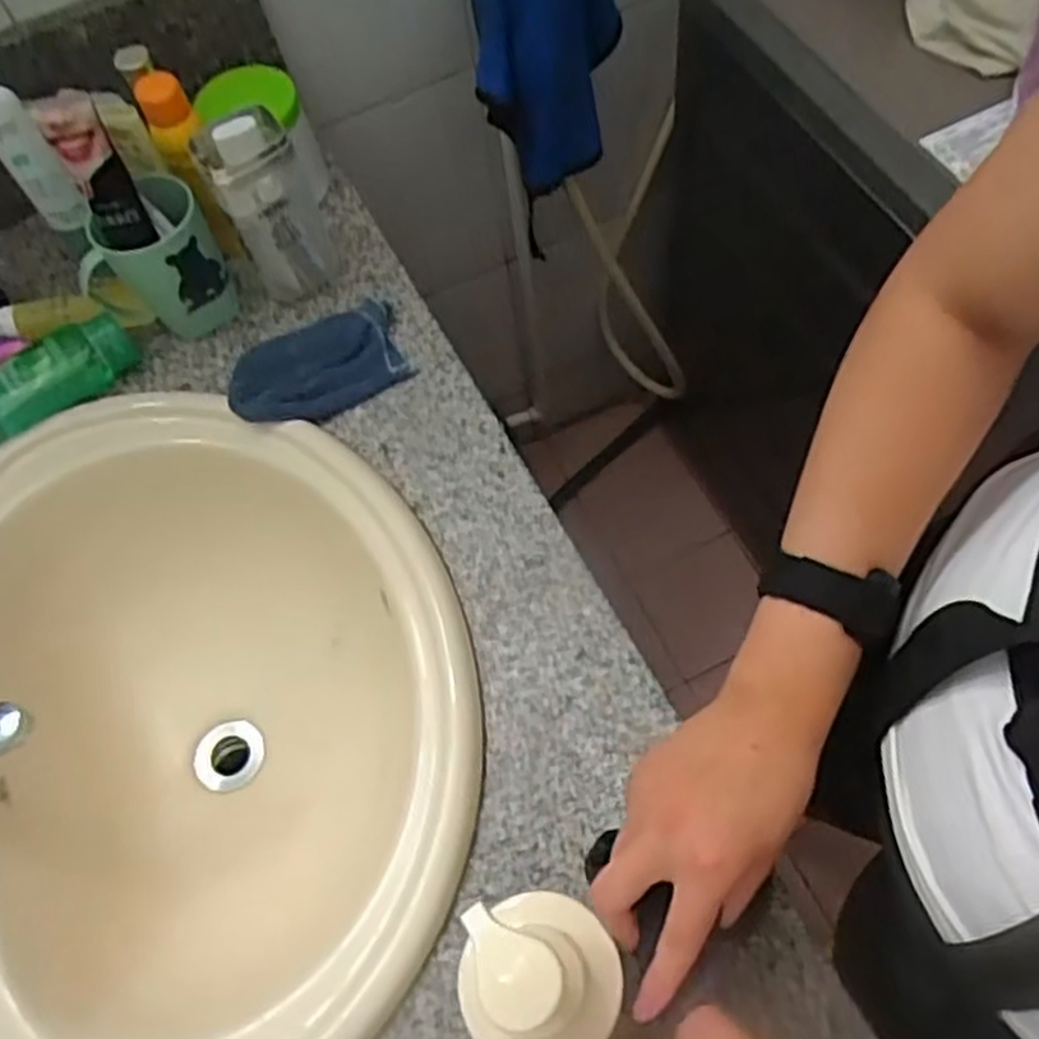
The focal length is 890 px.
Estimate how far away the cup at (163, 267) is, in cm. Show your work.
Edge pixels: (172, 177), (173, 334)
Physical size ≈ 12.9 cm
Size in pixels = √((173 − 172)² + (334 − 177)²) = 157 px
Depth = focal length × physical size ÷ size in pixels = 890 × 12.9 ÷ 157 = 73.1 cm
